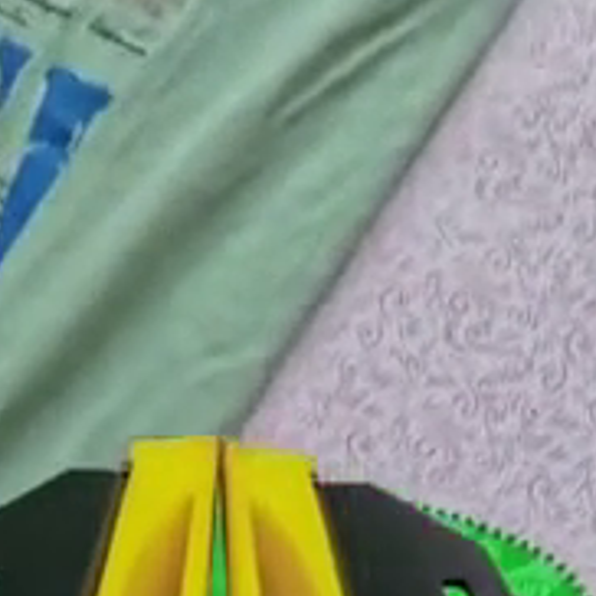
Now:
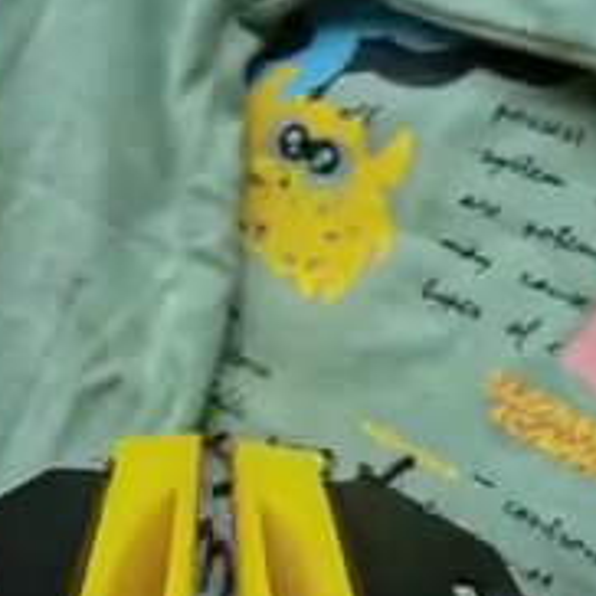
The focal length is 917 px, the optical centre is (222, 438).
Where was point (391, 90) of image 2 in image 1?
out of view
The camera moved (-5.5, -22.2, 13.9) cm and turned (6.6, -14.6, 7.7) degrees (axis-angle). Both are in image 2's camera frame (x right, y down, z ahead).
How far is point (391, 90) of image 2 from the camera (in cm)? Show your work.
Same point in image 1: out of view, so can't triangulate
Depth ≈ 19.0 cm
